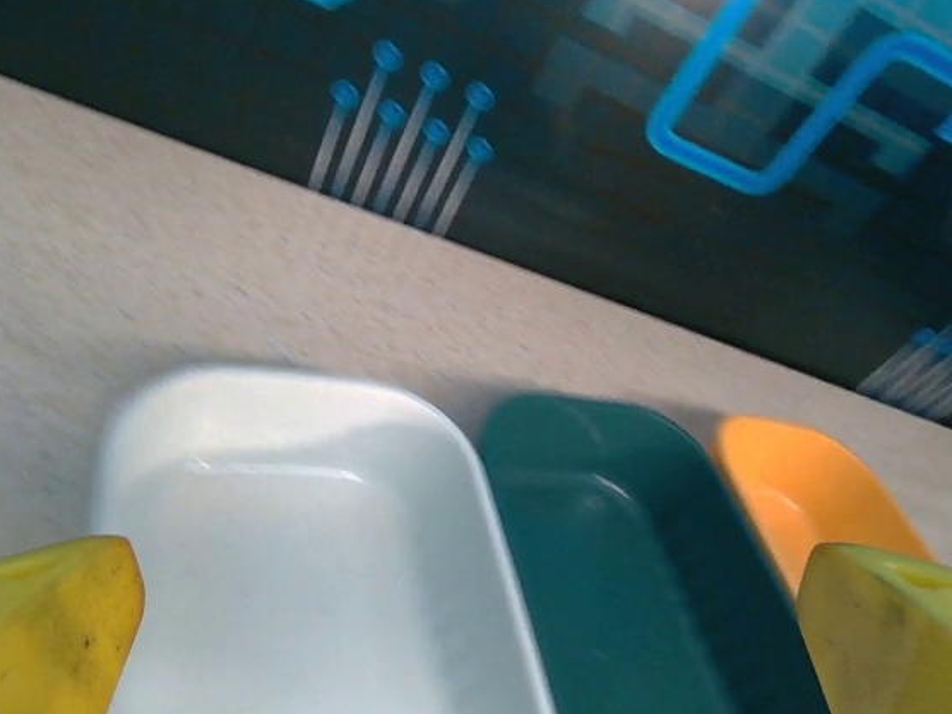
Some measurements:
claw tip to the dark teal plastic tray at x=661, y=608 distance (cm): 34.0
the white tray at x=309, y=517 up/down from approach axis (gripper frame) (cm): down by 16.0
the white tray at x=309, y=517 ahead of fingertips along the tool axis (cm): 18.5
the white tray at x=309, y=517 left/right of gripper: left
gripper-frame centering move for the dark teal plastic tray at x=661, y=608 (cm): right by 11.3, down by 24.6
